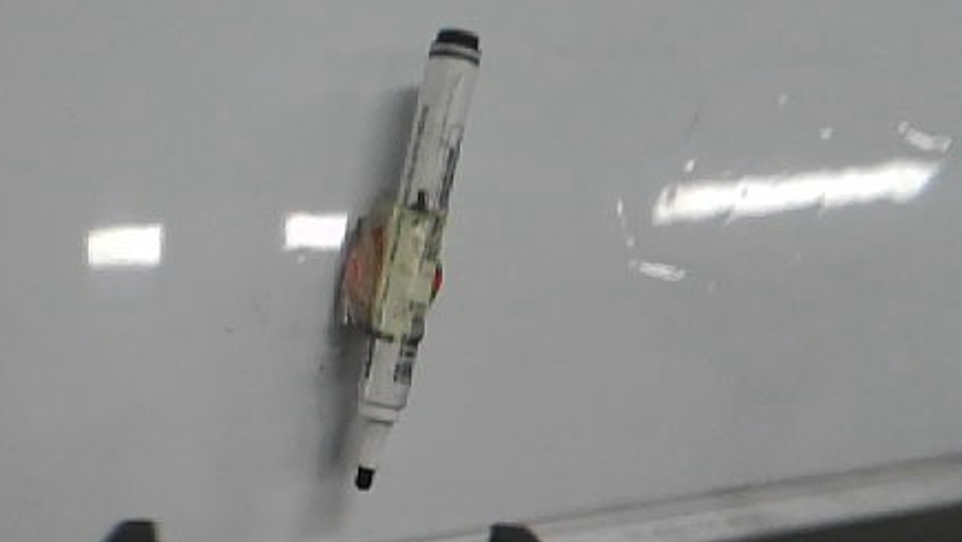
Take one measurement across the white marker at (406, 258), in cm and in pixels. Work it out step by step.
True size ~ 13.5 cm
Opposite edges: (366, 486), (447, 29)
Size in the image = sqrt((447 - 366)**2 + (486 - 29)**2) = 464 px
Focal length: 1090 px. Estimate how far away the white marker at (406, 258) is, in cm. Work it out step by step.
Depth = focal length * true size / size in the image = 1090 * 13.5 / 464 = 31.7 cm
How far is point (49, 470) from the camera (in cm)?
31.0
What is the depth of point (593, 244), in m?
0.356
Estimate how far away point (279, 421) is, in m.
0.329
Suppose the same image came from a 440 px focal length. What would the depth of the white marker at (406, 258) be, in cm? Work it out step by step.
Depth = focal length * true size / size in the image = 440 * 13.5 / 464 = 12.8 cm
